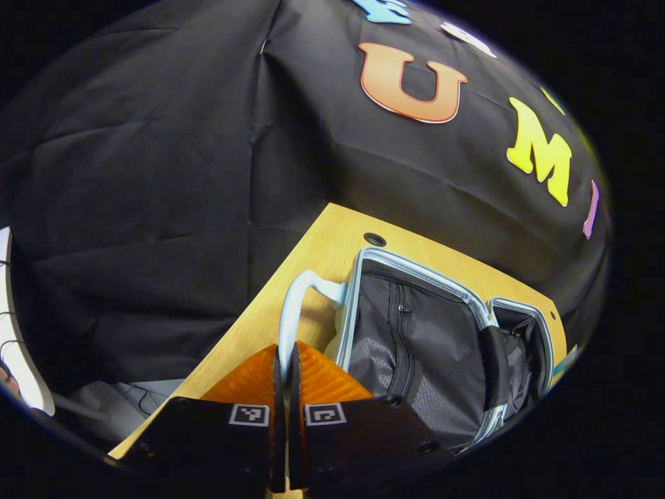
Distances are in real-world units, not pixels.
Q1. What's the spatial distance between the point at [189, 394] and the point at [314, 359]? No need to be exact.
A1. 139 millimeters.

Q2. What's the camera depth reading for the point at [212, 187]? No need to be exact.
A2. 455 millimeters.

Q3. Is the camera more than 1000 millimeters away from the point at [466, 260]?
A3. No.

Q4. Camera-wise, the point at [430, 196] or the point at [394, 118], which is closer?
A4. The point at [394, 118].

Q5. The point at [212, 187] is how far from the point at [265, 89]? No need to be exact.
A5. 334 millimeters.

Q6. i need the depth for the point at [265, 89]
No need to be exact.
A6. 407 millimeters.

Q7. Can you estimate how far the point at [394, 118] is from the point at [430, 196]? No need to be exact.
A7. 239 millimeters.

